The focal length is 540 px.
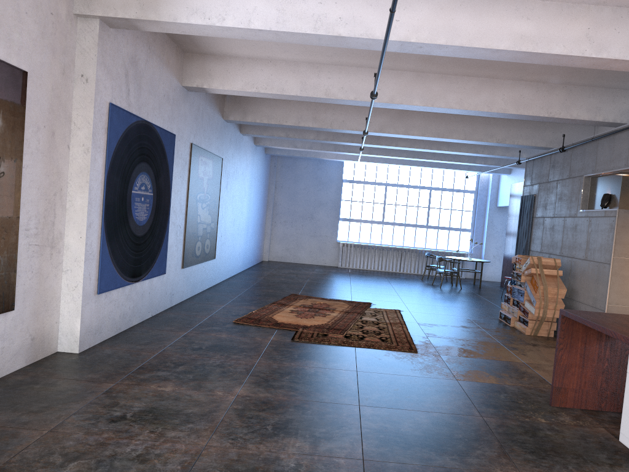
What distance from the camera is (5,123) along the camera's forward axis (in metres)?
4.55

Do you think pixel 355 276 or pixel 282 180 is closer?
pixel 355 276

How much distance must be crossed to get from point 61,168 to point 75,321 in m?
1.59

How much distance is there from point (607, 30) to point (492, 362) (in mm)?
3980

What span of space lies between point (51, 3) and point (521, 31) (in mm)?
4508

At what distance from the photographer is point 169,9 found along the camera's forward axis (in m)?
5.44

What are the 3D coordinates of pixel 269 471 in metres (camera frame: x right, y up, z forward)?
(-0.43, -1.44, 3.50)

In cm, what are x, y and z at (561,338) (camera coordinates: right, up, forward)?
(218, -89, 531)

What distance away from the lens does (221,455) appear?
3656 mm

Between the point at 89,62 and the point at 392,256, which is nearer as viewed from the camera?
the point at 89,62

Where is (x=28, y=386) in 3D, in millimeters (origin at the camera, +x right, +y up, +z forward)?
(-2629, -1182, 4629)

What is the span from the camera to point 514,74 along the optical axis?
7958 mm

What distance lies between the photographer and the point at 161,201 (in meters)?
7.84

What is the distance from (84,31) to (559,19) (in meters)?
4.79

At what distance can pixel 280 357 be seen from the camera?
6.28 m

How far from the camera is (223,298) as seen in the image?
998cm

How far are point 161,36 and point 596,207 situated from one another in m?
7.07

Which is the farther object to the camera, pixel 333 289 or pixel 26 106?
pixel 333 289

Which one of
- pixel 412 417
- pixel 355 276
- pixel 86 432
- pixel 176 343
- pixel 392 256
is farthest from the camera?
pixel 392 256

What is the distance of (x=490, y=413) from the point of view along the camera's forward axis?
4965 mm

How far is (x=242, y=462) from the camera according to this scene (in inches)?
141

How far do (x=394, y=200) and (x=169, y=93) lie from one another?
11.7 metres

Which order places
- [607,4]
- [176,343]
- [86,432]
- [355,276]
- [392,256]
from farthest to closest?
[392,256], [355,276], [176,343], [607,4], [86,432]
